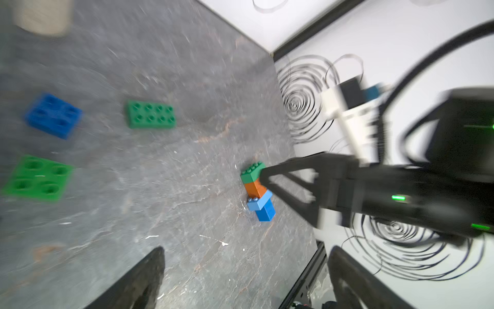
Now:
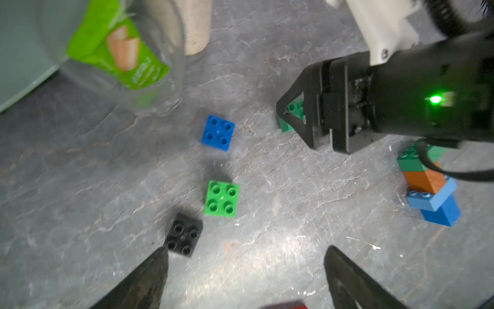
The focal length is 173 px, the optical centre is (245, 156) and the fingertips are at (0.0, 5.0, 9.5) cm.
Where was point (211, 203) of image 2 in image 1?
[20, 179]
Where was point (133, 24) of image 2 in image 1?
out of view
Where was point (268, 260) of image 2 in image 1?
[107, 265]
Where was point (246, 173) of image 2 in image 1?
[91, 166]
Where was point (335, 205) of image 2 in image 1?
[190, 206]
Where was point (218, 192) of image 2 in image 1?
[37, 168]
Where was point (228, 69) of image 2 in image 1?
[85, 64]
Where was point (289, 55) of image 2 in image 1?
[157, 78]
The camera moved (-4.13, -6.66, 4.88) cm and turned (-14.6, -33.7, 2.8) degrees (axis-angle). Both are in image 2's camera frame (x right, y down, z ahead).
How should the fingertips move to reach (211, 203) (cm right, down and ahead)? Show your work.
Match in image 1: (20, 179)
Lens distortion: small
Corrected for the turn = (20, 179) rotated by (14.6, 33.7, -2.8) degrees = (187, 138)
Shift in y = 138 − 203 = -65 px
Pixels from centre = 138 − 156 = -18 px
Depth = (focal length × move down − pixels from centre × move ahead) / shift = (173 × (-6.66) − (-18) × 4.88) / (-65) = (-1152.18 − (-87.84)) / (-65) = -1064.34 / (-65) = 16.4 cm
Right of the camera ≈ -3.2 cm
Down from the camera ≈ 4.1 cm
Offset = (right, down, depth) − fingertips = (-3.2, 4.1, 16.4) − (0.0, 5.0, 9.5) = (-3.2, -0.9, 6.9) cm
Is that point where the fingertips would close? no
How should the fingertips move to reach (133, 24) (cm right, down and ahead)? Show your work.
Match in image 1: out of view, so can't triangulate
Depth ≈ 13.5 cm
Right of the camera ≈ -8.7 cm
Down from the camera ≈ -9.7 cm
Offset = (right, down, depth) − fingertips = (-8.7, -9.7, 13.5) − (0.0, 5.0, 9.5) = (-8.7, -14.7, 4.0) cm
Is that point where the fingertips would close? no
